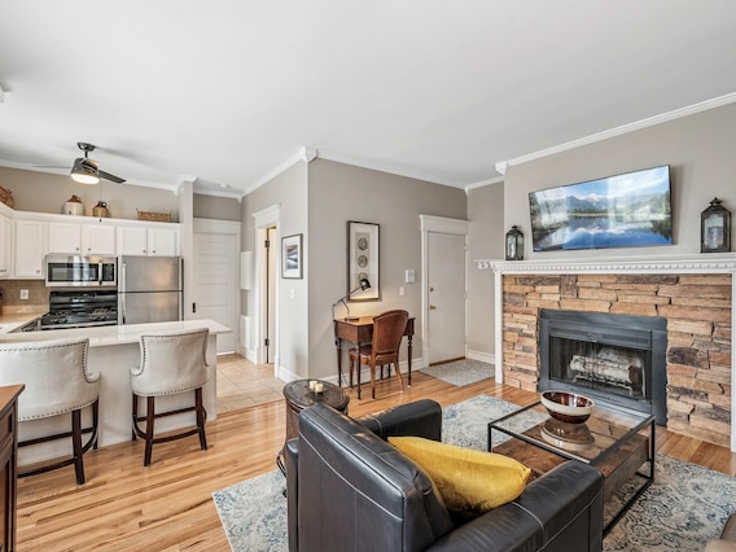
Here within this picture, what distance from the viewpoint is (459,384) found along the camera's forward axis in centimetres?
431

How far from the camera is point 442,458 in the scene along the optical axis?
3.93 feet

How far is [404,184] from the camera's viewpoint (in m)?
4.79

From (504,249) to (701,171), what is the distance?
6.35ft

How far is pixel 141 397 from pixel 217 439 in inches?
27.1

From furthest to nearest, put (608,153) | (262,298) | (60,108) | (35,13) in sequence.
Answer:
1. (262,298)
2. (608,153)
3. (60,108)
4. (35,13)

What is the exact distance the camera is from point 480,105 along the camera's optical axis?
2976 millimetres

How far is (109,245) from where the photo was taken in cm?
451

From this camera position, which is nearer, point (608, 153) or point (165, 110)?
point (165, 110)

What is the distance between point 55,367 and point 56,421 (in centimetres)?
62

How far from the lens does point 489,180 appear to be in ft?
17.2

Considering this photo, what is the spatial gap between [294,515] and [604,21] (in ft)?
9.75

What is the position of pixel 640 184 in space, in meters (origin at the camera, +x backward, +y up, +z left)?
(-3.31, 0.81, -2.42)

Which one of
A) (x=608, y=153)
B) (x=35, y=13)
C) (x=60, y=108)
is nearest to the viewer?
(x=35, y=13)

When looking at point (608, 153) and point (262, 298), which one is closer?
point (608, 153)

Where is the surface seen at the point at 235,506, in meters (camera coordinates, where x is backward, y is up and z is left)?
(-2.04, -1.34, 0.78)

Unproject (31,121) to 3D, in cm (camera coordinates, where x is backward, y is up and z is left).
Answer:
(-303, 139, 302)

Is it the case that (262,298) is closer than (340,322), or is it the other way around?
(340,322)

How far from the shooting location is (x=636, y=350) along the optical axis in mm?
3456

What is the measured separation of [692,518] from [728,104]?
3.00 meters

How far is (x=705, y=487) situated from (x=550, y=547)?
2.06 metres

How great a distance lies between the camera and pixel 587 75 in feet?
8.48

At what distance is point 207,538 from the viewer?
1797mm
